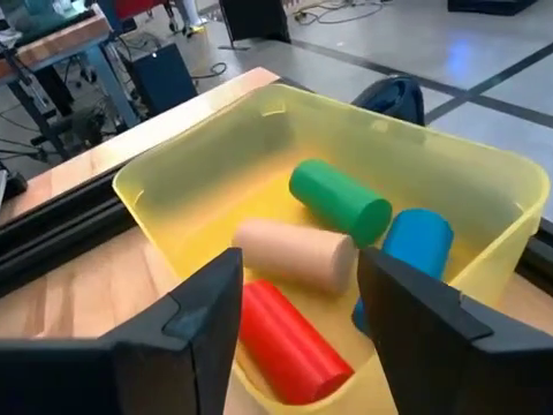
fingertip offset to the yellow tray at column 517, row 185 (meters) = 0.083 right, then 0.015 up, then 0.034 forward
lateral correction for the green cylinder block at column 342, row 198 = right
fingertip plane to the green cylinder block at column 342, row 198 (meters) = 0.095
